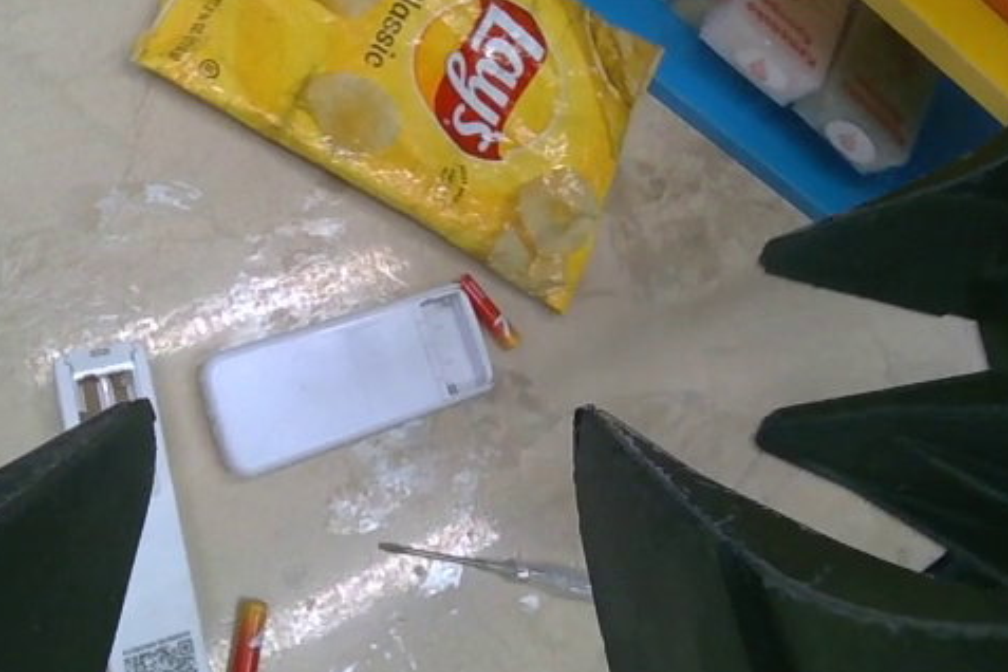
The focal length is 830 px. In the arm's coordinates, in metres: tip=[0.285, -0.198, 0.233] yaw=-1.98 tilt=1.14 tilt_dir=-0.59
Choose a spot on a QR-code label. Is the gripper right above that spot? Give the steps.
QR-code label: at (161, 670)
Going straight down, the gripper lands at: (192, 474)
Gap right in the picture ≈ -0.010 m
Gap up in the picture ≈ -0.073 m
Picture right, in the arm's axes = (cos(yaw), sin(yaw)) = (cos(-1.98), sin(-1.98)) = (-0.398, -0.917)
Picture up, in the arm's axes = (-sin(yaw), cos(yaw)) = (0.917, -0.398)
Move = gap right × picture right + gap up × picture up = -0.010 × (-0.398, -0.917) + (-0.073) × (0.917, -0.398) = (-0.063, 0.038) m
Goal = tip + move = (0.285, -0.198) + (-0.063, 0.038) = (0.222, -0.160) m
Distance to move = √((-0.063)² + 0.038²) = 0.074 m
Lined up (within 0.02 m)? 0.074 ≥ 0.02, so no
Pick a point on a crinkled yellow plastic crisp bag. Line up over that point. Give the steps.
Crinkled yellow plastic crisp bag: at (339, 11)
Going straight down, the gripper lands at: (192, 474)
Gap right in the picture ≈ 0.053 m
Gap up in the picture ≈ 0.221 m
Picture right, in the arm's axes = (cos(yaw), sin(yaw)) = (cos(-1.98), sin(-1.98)) = (-0.398, -0.917)
Picture up, in the arm's axes = (-sin(yaw), cos(yaw)) = (0.917, -0.398)
Move = gap right × picture right + gap up × picture up = 0.053 × (-0.398, -0.917) + 0.221 × (0.917, -0.398) = (0.182, -0.137) m
Goal = tip + move = (0.285, -0.198) + (0.182, -0.137) = (0.467, -0.335) m
Distance to move = √(0.182² + (-0.137)²) = 0.228 m
Lined up before moving (within 0.02 m)? 0.228 ≥ 0.02, so no
